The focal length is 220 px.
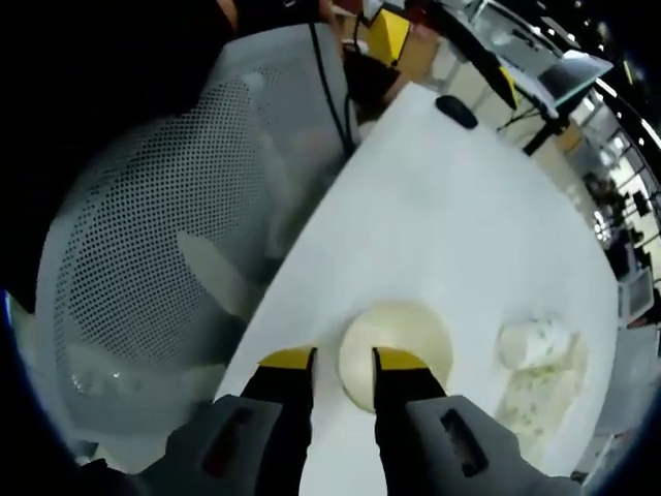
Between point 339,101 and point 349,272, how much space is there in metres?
0.19

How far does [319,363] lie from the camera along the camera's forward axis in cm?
17.6

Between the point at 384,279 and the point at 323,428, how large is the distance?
0.16 m

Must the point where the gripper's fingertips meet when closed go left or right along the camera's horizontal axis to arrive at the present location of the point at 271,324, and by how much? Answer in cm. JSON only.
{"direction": "left", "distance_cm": 7.4}

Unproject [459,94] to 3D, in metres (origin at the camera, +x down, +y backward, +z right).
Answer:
(-1.296, -1.271, 0.977)

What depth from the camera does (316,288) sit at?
19.9 cm

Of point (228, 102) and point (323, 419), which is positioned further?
point (323, 419)

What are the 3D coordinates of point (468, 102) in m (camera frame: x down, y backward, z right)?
(-1.156, -1.200, 0.992)

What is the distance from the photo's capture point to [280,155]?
19.3 cm

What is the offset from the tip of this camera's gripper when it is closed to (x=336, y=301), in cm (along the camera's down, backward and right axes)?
(-1.0, -6.9, -1.5)

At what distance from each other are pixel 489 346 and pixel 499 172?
0.995 feet

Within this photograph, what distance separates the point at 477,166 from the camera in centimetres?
29.7

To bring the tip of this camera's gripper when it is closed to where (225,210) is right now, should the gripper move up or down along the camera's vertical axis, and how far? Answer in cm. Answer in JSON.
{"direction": "up", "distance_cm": 9.1}

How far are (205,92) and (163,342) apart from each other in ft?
0.69

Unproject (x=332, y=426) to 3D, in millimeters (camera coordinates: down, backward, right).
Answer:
(161, -154, -8)

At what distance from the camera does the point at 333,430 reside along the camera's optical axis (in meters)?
0.15

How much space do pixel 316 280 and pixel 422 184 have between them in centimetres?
18.1

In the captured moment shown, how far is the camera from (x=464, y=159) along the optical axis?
0.30 meters

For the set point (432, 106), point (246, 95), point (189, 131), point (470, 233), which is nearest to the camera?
point (189, 131)

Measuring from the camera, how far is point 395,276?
0.21 metres

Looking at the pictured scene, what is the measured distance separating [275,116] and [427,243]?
20.3cm

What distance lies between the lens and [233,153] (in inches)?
6.03

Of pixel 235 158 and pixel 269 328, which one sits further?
pixel 269 328

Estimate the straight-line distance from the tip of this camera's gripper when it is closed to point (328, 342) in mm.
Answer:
65

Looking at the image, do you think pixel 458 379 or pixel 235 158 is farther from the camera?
pixel 458 379

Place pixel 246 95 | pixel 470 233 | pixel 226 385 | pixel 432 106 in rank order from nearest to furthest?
pixel 246 95, pixel 226 385, pixel 470 233, pixel 432 106

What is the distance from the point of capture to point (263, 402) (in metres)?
0.06
